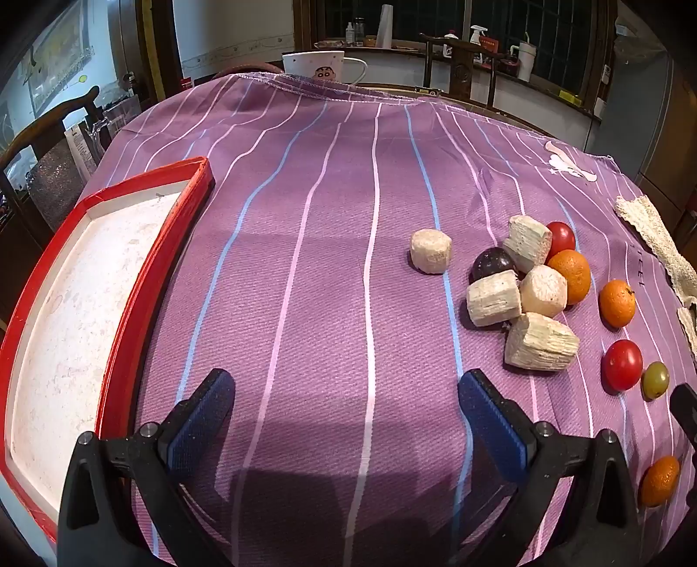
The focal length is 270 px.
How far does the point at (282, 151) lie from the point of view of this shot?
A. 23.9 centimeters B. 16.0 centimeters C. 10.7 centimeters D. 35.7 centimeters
A
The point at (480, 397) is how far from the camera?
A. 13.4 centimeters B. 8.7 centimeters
B
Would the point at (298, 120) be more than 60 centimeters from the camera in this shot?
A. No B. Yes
A
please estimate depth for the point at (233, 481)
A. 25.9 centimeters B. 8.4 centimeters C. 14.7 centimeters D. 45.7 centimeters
B
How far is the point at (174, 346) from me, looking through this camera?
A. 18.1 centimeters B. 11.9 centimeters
B
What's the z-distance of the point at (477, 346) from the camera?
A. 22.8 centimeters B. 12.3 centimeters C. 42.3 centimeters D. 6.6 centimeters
B
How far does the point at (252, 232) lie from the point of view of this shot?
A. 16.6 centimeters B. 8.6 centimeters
A
